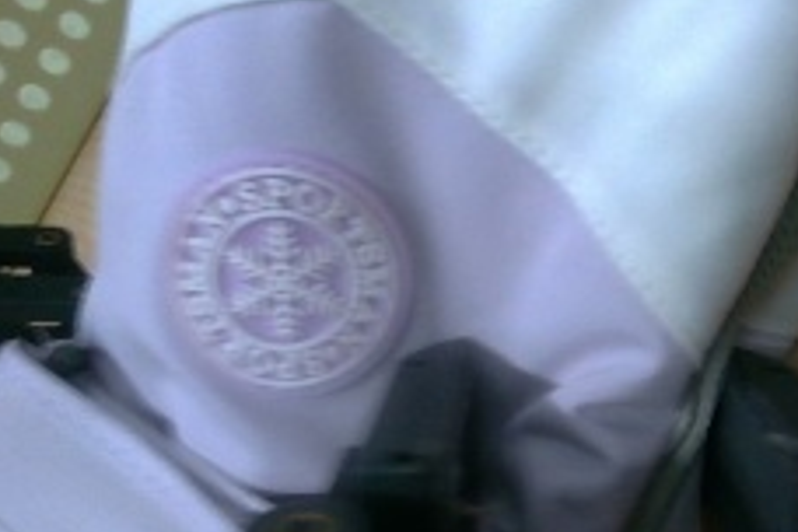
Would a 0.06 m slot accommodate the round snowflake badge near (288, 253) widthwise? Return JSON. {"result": true}
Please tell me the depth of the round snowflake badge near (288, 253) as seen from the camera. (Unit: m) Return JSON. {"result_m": 0.091}
